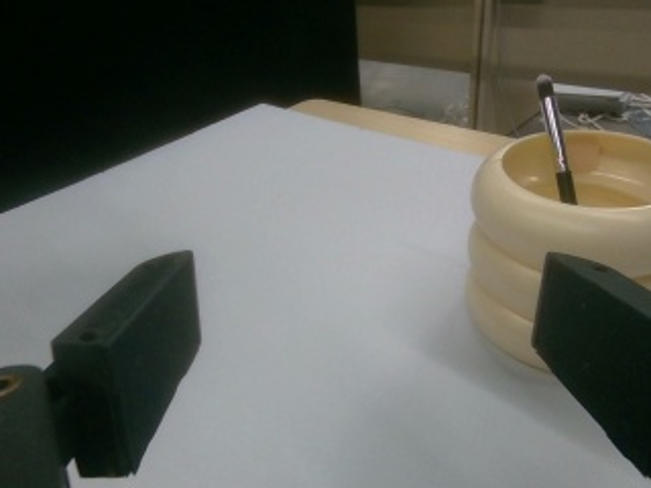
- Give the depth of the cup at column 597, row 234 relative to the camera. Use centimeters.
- ~18 cm.
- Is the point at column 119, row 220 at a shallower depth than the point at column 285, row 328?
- No.
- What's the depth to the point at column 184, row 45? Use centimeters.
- ~90 cm.
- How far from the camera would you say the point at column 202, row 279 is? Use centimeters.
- ~34 cm.
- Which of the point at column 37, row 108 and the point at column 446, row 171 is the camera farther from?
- The point at column 37, row 108.
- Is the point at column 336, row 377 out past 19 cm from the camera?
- Yes.
